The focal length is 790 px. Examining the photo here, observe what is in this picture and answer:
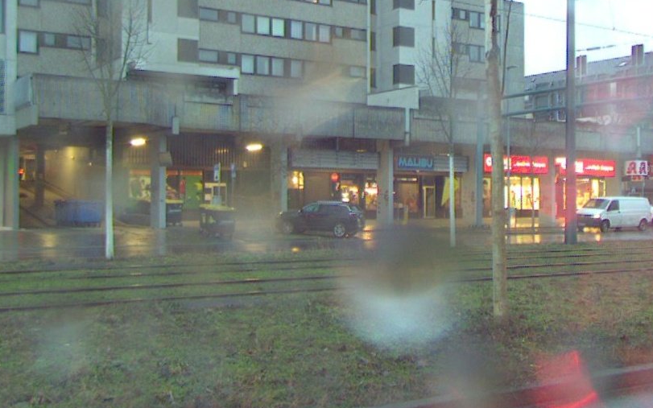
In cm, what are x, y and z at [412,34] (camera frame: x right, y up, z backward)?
(647, 1250, -6081)

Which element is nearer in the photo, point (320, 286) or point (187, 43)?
point (320, 286)

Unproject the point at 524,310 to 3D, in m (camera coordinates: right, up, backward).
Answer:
(2.12, -1.10, -8.80)

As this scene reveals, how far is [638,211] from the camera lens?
49.2 m

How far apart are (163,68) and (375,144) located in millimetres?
13460

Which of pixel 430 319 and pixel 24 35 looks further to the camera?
pixel 24 35

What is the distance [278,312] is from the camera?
27.6ft

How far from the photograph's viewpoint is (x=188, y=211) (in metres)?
46.5

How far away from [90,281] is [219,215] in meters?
23.7

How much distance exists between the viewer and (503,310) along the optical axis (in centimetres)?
774

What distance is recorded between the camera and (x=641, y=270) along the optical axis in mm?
13736

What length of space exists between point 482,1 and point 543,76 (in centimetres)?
3484

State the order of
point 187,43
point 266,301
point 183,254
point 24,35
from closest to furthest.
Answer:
point 266,301 < point 183,254 < point 24,35 < point 187,43

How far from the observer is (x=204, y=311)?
8.28 m

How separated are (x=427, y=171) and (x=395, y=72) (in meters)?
7.66

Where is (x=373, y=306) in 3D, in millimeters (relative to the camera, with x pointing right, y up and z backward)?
(507, -1102, -9032)

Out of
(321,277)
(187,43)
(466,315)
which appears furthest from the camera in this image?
(187,43)

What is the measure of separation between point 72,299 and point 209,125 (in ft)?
128

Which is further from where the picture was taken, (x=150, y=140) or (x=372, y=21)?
(x=372, y=21)

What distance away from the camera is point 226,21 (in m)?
54.4

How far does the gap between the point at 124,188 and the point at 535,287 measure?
3647 centimetres

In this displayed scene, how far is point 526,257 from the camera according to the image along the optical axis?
53.2 feet

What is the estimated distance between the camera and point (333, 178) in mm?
52691
